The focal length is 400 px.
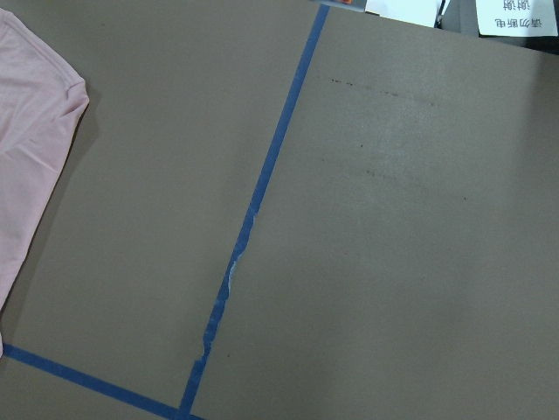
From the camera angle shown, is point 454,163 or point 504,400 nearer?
point 504,400

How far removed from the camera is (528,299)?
0.331m

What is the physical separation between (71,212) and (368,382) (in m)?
0.303

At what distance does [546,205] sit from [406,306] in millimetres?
150

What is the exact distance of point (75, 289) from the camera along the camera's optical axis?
0.359 meters

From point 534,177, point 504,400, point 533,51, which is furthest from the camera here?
point 533,51

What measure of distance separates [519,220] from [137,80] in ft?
1.236

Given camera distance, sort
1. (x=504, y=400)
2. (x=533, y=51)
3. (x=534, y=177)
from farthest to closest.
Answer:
(x=533, y=51) > (x=534, y=177) > (x=504, y=400)

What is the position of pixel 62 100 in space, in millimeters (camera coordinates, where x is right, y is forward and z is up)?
(-217, 401, 108)

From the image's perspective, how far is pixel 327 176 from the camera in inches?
14.41

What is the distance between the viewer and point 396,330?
33.3 cm

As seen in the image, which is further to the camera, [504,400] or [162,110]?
[162,110]

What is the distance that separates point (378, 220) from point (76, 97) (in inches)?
12.29

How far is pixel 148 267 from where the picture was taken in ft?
1.178

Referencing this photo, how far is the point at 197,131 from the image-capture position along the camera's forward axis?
0.385m

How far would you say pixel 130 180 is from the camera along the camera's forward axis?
1.243 ft

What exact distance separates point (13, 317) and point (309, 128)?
0.316 metres

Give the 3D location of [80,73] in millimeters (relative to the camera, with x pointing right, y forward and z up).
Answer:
(-202, 409, 136)

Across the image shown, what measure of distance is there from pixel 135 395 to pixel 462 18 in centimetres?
48.7

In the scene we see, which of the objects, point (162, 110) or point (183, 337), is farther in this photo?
point (162, 110)

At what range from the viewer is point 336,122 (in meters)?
0.377

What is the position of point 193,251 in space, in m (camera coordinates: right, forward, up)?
(-0.077, 0.359, -0.038)

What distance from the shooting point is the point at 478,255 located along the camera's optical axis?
0.342m
